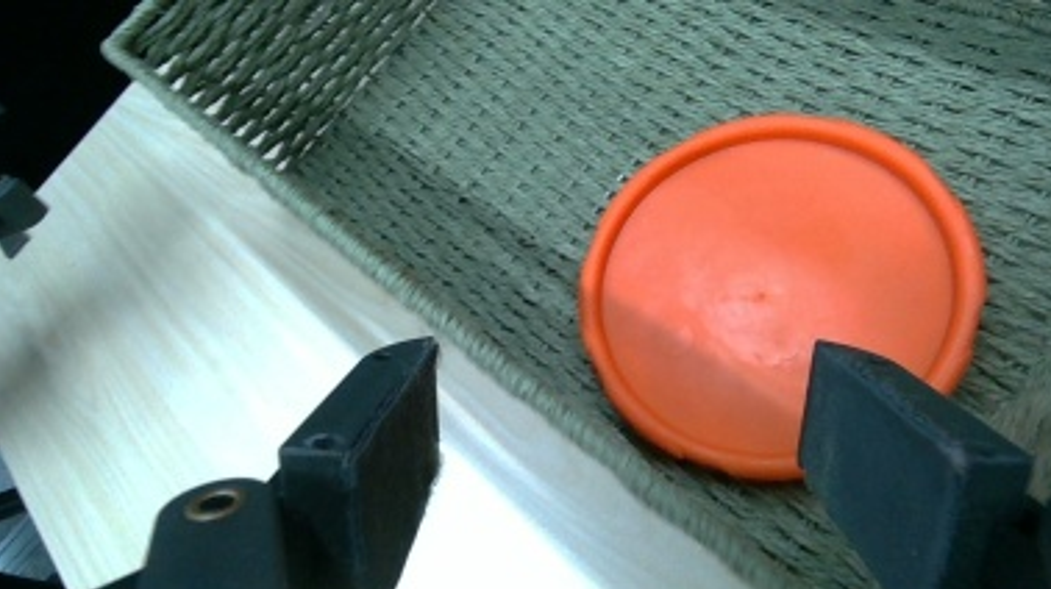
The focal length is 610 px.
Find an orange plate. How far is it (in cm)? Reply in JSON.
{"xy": [785, 240], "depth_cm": 24.3}
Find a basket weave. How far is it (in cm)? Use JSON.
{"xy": [446, 129], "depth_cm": 34.7}
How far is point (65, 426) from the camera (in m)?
0.38
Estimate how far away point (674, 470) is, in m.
0.24
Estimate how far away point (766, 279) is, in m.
0.24
